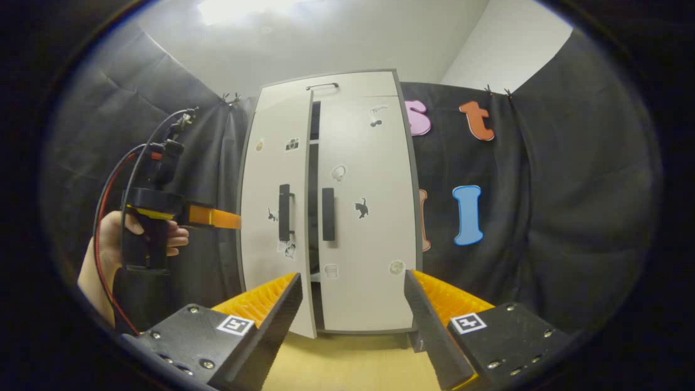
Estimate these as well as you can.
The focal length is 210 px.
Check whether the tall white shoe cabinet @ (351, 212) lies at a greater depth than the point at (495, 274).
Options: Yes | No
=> No
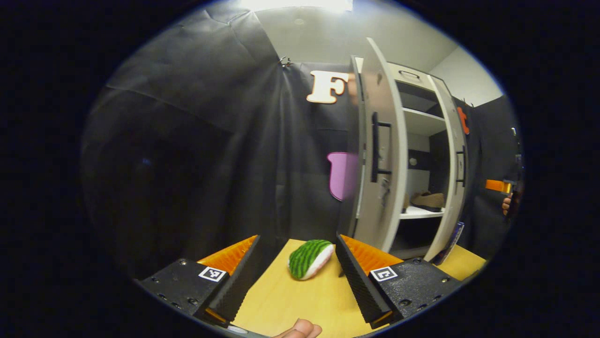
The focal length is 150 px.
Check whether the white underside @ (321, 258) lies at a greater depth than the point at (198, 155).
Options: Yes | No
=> Yes
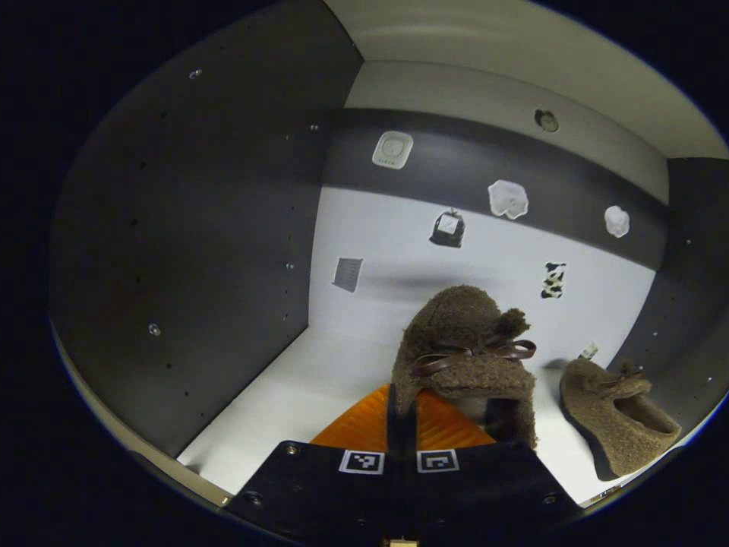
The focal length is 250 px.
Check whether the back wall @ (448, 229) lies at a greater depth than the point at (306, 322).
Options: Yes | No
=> No
